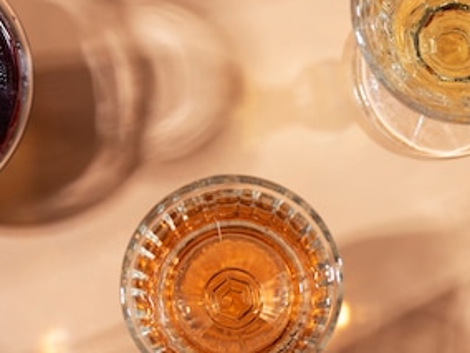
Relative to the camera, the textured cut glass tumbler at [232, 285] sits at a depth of 61.9 cm.
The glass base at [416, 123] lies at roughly 61.6 cm from the camera.
